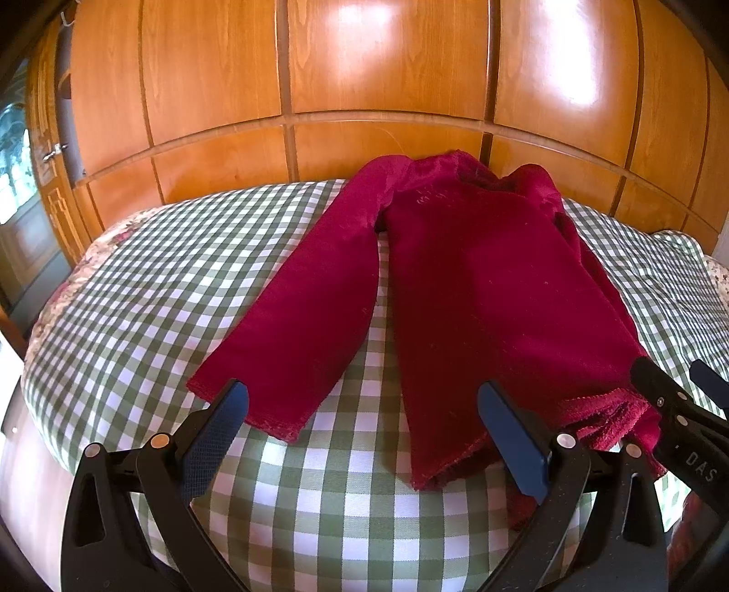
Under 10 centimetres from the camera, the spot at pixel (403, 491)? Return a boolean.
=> False
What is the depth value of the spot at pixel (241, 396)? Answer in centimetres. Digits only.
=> 9.7
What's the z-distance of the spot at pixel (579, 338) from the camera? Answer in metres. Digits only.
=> 0.179
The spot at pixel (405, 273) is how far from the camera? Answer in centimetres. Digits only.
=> 27.6
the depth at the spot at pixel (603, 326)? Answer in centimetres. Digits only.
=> 17.6
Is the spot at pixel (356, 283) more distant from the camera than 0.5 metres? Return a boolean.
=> False
